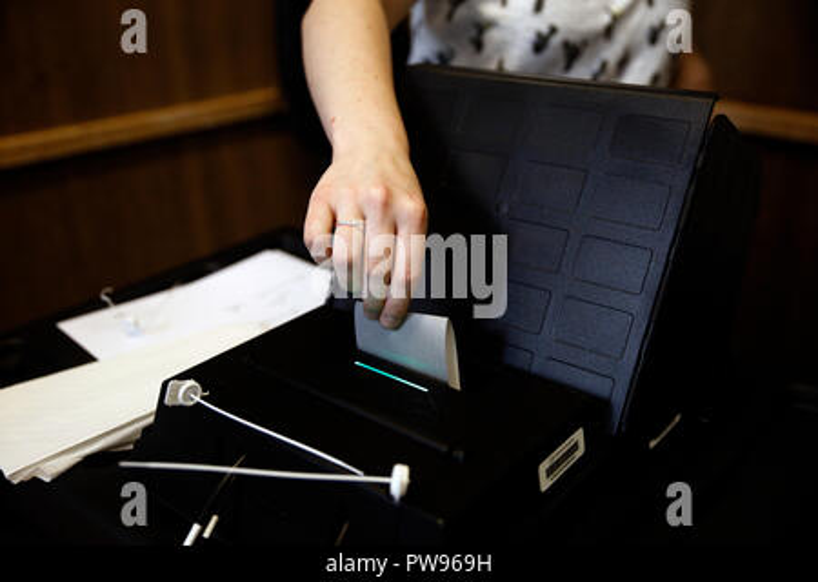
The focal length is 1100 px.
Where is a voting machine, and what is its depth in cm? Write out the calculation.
Pixel: (526, 371)
Opposite edges: (215, 535), (738, 137)
Apparent size = √((738 - 215)² + (535 - 137)²) = 657 px
Actual size ≈ 46.1 cm
Distance = focal length · actual size / apparent size = 1100 · 46.1 / 657 = 77.2 cm
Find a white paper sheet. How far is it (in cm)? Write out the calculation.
Pixel: (208, 306)
Opposite edges: (73, 339), (328, 273)
Apparent size = √((328 - 73)² + (339 - 273)²) = 263 px
Actual size ≈ 24.9 cm
Distance = focal length · actual size / apparent size = 1100 · 24.9 / 263 = 104.1 cm
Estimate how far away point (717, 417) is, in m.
0.88
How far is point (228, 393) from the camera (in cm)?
74.2
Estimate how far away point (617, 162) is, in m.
0.79
